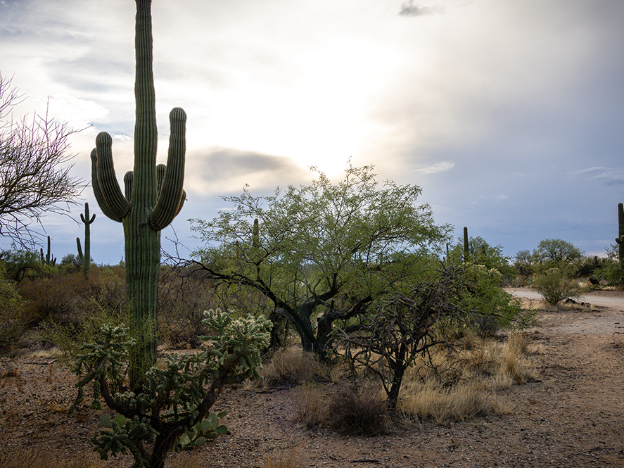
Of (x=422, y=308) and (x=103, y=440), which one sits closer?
(x=103, y=440)

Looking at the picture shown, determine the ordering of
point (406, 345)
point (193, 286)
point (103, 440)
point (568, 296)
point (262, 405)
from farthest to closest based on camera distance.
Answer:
point (568, 296) → point (193, 286) → point (262, 405) → point (406, 345) → point (103, 440)

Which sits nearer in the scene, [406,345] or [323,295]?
[406,345]

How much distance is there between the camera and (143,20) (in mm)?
9396

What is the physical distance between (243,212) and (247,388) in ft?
12.3

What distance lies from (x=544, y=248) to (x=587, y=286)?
11833mm

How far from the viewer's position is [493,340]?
1222 centimetres

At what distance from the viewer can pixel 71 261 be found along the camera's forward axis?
3262 centimetres

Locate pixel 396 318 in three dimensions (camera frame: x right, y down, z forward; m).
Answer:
(1.21, 1.21, 6.17)

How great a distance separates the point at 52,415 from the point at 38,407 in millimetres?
604

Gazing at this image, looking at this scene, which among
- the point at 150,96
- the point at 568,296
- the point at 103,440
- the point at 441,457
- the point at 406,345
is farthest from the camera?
the point at 568,296

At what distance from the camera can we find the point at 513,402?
6.98m

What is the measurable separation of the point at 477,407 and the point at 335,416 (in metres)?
2.22

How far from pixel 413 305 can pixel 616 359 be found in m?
6.34

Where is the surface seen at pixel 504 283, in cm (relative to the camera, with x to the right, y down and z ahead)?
(1690, 436, 3784)

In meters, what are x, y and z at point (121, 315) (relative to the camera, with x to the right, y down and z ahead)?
(-3.39, 1.46, 7.74)

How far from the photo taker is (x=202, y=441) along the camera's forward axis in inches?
183

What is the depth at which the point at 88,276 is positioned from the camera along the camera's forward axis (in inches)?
846

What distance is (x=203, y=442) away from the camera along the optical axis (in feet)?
15.2

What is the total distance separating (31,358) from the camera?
11.8m

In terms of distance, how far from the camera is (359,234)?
8692 millimetres

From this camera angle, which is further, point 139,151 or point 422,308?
point 139,151

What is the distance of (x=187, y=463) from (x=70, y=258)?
113 ft
